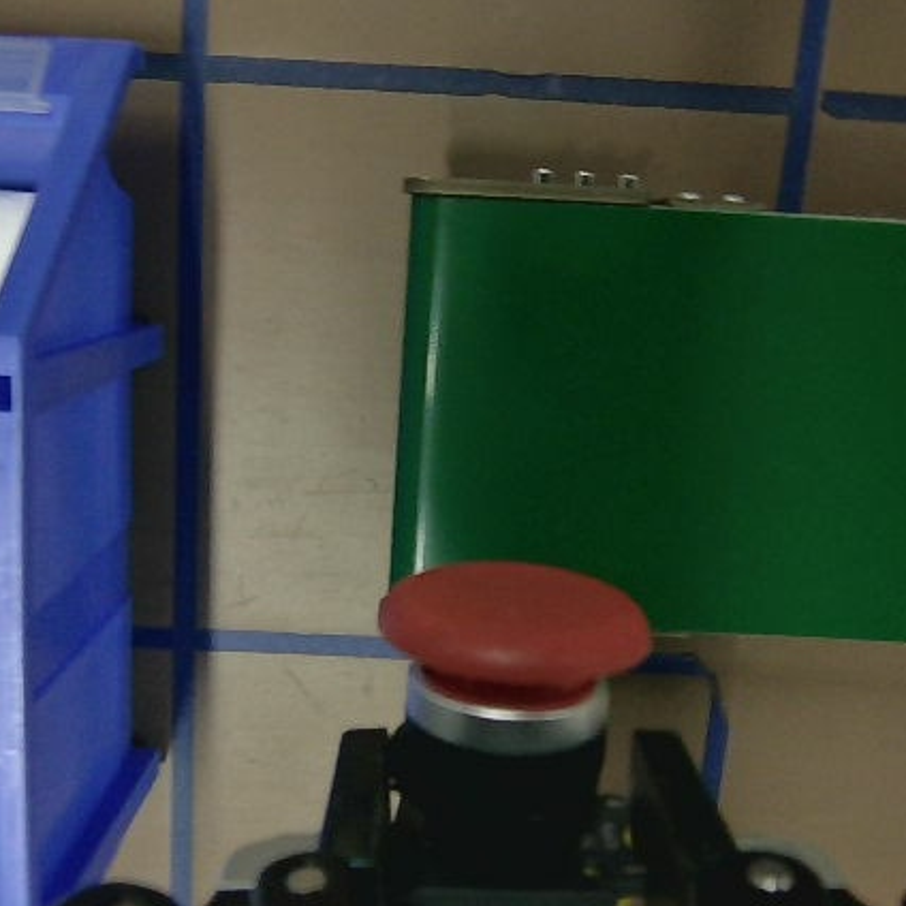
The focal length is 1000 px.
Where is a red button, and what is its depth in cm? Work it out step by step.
Position in the image: (520, 635)
Edges: (385, 635), (648, 635)
Size in the image = 648 − 385 = 263 px
Actual size ≈ 4.1 cm
Depth = focal length × actual size ÷ size in the image = 1000 × 4.1 ÷ 263 = 15.6 cm
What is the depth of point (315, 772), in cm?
46.6
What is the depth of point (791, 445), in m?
0.358
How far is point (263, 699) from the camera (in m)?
0.455
